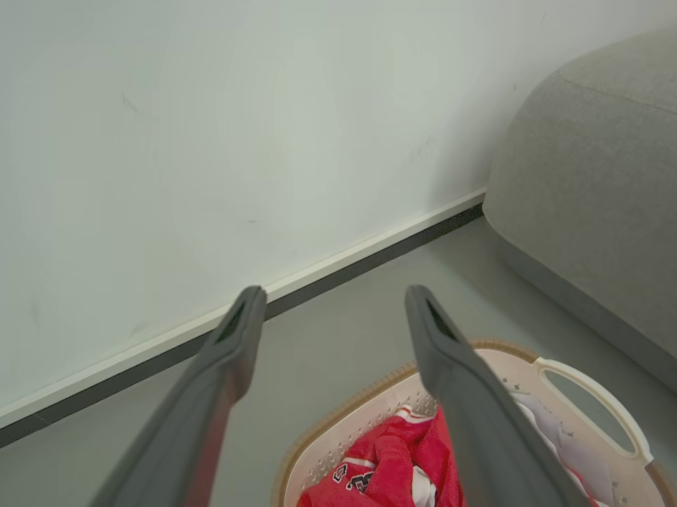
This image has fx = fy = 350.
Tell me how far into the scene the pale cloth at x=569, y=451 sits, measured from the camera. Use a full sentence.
Seen from the camera, the pale cloth at x=569, y=451 lies at a depth of 334 millimeters.
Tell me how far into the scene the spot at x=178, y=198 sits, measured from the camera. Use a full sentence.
Seen from the camera, the spot at x=178, y=198 lies at a depth of 410 millimeters.
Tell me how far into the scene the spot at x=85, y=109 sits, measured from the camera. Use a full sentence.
Seen from the camera, the spot at x=85, y=109 lies at a depth of 317 millimeters.
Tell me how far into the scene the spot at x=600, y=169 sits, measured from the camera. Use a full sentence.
Seen from the camera, the spot at x=600, y=169 lies at a depth of 386 millimeters.
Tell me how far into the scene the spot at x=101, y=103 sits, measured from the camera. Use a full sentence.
Seen from the camera, the spot at x=101, y=103 lies at a depth of 321 millimeters.
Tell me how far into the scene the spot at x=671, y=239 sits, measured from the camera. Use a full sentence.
Seen from the camera, the spot at x=671, y=239 lies at a depth of 344 millimeters.
